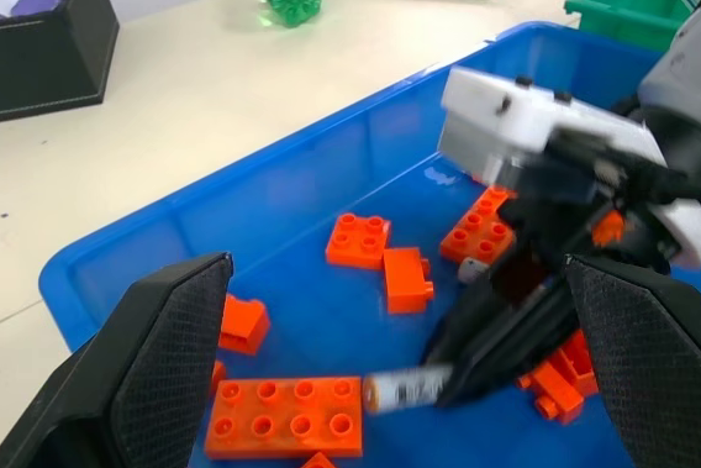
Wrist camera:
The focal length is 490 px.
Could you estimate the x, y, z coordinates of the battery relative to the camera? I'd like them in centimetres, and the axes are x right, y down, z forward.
2.4, 5.8, 18.5
